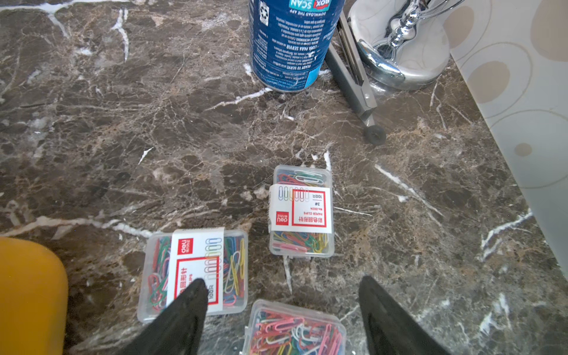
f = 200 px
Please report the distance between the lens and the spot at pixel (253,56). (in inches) It's about 8.2 in away.
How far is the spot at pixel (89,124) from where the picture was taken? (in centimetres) Depth: 18.0 cm.
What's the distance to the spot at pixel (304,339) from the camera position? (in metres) The spot at pixel (304,339) sits about 0.138 m away.
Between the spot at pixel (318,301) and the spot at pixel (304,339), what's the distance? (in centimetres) About 3.3 cm apart.
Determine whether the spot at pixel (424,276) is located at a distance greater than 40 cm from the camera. No.
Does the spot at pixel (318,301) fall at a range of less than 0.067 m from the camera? No.
